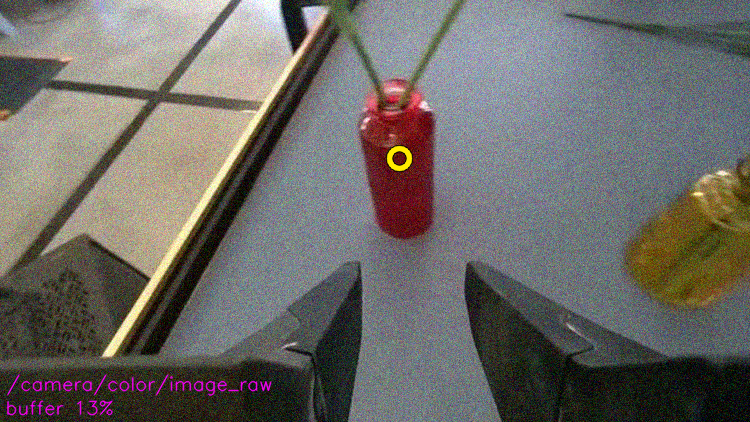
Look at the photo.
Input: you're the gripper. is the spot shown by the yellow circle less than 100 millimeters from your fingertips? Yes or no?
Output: No.
